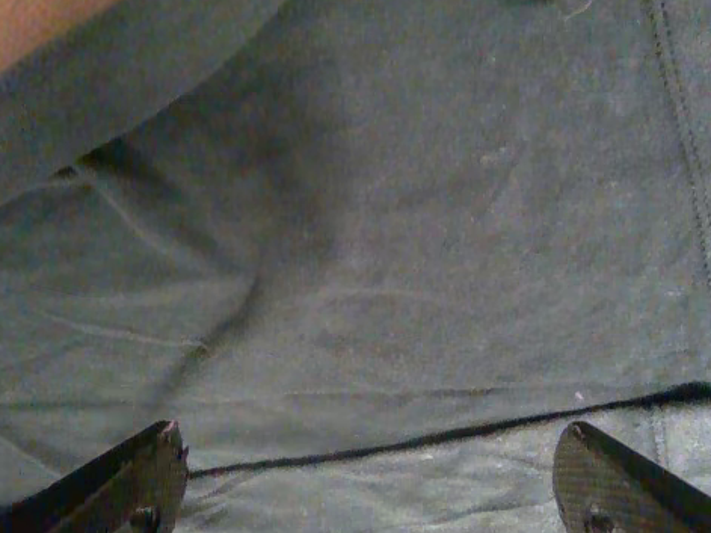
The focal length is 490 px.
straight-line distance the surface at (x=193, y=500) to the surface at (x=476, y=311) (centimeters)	16.7
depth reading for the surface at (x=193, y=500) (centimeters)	24.0
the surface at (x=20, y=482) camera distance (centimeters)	26.4
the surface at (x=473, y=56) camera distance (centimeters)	16.5
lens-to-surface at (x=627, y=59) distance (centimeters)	15.4
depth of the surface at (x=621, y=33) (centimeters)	15.3
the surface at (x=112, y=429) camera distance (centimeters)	24.1
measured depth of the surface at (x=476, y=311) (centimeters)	18.7
